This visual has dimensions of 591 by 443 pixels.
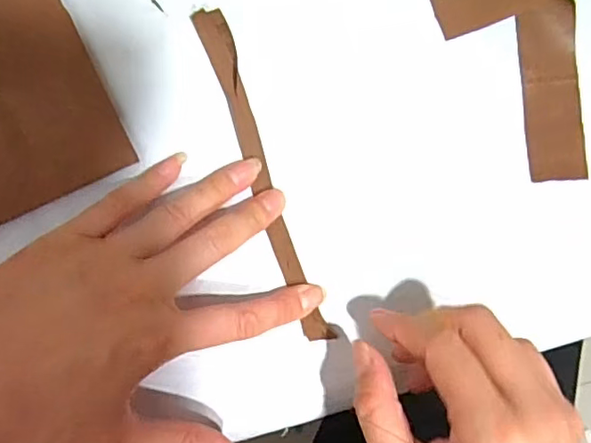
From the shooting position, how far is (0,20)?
285mm

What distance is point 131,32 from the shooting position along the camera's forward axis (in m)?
0.295

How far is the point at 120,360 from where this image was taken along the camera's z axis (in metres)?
0.236

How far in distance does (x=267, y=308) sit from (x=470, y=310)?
0.092 metres

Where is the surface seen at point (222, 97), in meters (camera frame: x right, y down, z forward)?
(-0.039, -0.065, 0.300)

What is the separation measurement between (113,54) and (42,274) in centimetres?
12.2

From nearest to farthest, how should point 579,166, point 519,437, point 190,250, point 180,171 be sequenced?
point 519,437
point 190,250
point 180,171
point 579,166

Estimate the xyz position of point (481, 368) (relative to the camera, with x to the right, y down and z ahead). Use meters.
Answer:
(0.075, 0.060, 0.237)

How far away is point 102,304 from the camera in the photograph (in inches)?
9.38

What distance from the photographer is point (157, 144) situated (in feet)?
0.958

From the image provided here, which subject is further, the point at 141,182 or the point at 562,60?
the point at 562,60

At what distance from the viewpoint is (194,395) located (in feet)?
0.964

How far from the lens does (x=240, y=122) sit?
300 mm

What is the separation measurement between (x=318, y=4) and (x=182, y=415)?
225mm

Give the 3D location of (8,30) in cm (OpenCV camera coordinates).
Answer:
(-14.5, -9.6, 28.5)

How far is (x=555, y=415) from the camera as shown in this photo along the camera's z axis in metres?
0.228

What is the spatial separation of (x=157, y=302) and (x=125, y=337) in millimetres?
21

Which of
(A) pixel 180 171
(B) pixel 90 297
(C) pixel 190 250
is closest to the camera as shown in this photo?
(B) pixel 90 297

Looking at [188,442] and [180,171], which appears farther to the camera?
[180,171]

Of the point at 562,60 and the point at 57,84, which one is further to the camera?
the point at 562,60

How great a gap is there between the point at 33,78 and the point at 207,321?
0.151 m

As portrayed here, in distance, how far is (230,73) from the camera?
299 millimetres

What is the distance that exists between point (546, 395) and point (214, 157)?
185 mm
